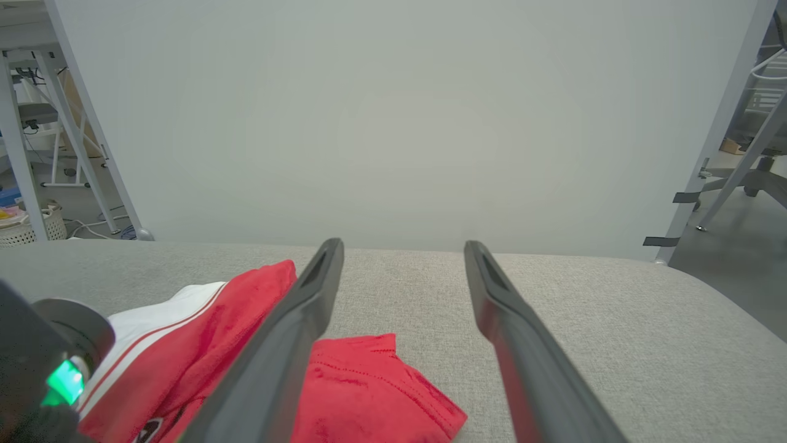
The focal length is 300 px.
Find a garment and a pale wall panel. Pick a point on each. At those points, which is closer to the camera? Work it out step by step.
Garment: at (362, 387), depth ≈ 16.7 cm
Pale wall panel: at (394, 123), depth ≈ 54.3 cm
Compare the depths: 16.7 < 54.3
Closer to the camera: garment
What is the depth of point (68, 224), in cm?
135.4
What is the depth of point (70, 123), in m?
1.111
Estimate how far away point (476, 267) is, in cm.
9.4
